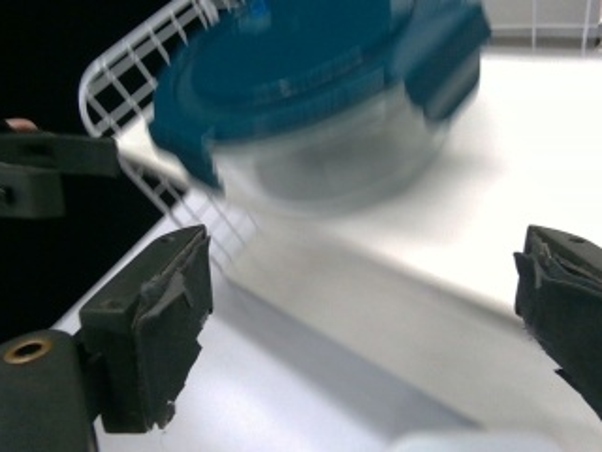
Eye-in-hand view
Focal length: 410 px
**Question:** From the camera's point of view, how much farther is pixel x=202, y=430 than pixel x=508, y=66? Give it in mm.
**Answer:** 156 mm

**Question:** From the camera's point of view, how much farther is pixel x=288, y=403 than pixel x=12, y=360? Give it in mm.
**Answer:** 296 mm

**Question:** From the camera's point of view, how much farther is pixel x=237, y=61 than pixel x=300, y=83? Give it in mm.
**Answer:** 35 mm

**Question:** Camera-to-pixel x=179, y=106 range? Give it in mm.
**Answer:** 184 mm

**Question:** How far does pixel x=508, y=66 sit from pixel x=179, y=106? Give it in mm.
**Answer:** 177 mm

**Question:** For the log: distance between pixel x=288, y=403 and pixel x=12, y=360? Give it in mm.
**Answer:** 328 mm

**Question:** Please estimate how far pixel x=202, y=430 lies from pixel x=300, y=83. Give it in mm.
**Answer:** 339 mm

